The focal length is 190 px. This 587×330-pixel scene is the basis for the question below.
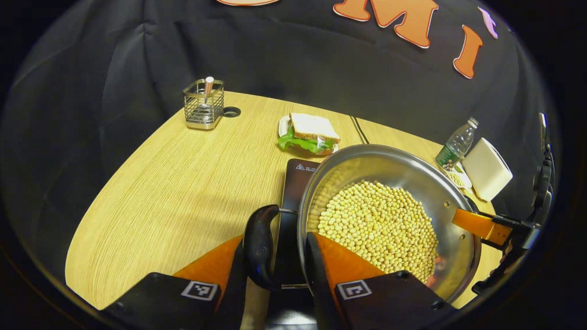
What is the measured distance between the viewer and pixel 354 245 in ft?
0.605

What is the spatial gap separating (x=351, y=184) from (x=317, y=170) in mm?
95

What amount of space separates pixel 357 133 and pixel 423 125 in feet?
1.406

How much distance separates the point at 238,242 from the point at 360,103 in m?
0.673

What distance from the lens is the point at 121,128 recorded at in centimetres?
45.4

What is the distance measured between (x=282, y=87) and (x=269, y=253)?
2.088 feet

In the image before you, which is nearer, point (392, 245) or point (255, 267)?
point (255, 267)

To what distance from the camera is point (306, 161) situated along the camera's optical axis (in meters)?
0.316

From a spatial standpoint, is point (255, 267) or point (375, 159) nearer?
point (255, 267)

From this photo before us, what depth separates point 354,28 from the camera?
414 mm

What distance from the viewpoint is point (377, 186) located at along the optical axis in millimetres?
258

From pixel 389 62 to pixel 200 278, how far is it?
0.734m

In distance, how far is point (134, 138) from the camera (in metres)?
0.534

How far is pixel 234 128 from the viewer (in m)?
0.429

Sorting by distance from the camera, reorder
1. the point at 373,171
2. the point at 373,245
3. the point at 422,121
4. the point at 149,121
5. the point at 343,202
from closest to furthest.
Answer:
the point at 373,245, the point at 343,202, the point at 373,171, the point at 149,121, the point at 422,121

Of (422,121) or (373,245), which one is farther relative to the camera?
(422,121)

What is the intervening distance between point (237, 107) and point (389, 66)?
54.0 centimetres

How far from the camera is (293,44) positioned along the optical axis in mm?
483

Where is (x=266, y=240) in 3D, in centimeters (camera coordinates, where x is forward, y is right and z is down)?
(11.7, -1.7, 5.9)

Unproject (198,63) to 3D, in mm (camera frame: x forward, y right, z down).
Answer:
(554, -359, -444)

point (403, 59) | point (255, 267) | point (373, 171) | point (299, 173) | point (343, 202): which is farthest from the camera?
point (403, 59)

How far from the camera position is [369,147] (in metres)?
0.238

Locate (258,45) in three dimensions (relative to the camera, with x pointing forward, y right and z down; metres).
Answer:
(0.493, -0.107, -0.450)
